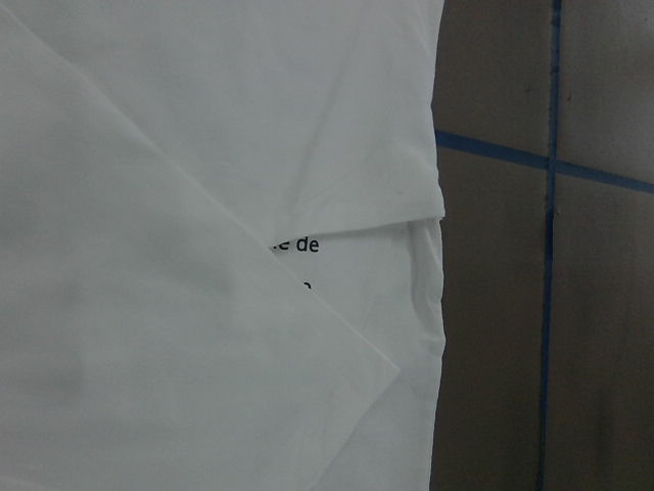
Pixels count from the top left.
Q1. Is the camera more than 10 centimeters away from pixel (297,47)?
[1] No
[2] Yes
A1. [2]

Q2. Is the camera more than 30 centimeters away from pixel (221,291)?
[1] Yes
[2] No
A2. [2]

Q3. Is the camera more than 26 centimeters away from pixel (502,248)?
[1] Yes
[2] No
A3. [1]

Q4. Is the camera more than 10 centimeters away from pixel (103,209)?
[1] Yes
[2] No
A4. [1]

Q5. Is the camera more than 8 centimeters away from pixel (47,342)?
[1] Yes
[2] No
A5. [1]

Q6. Is the camera more than 20 centimeters away from pixel (578,261)?
[1] No
[2] Yes
A6. [2]

Q7. What's the distance from my viewpoint to pixel (316,463)?
[1] 55 centimeters
[2] 25 centimeters
[3] 121 centimeters
[4] 263 centimeters
A7. [2]

Q8. Can you estimate how far pixel (316,463) is from pixel (221,291)?
[1] 17 centimeters
[2] 11 centimeters
[3] 26 centimeters
A8. [2]

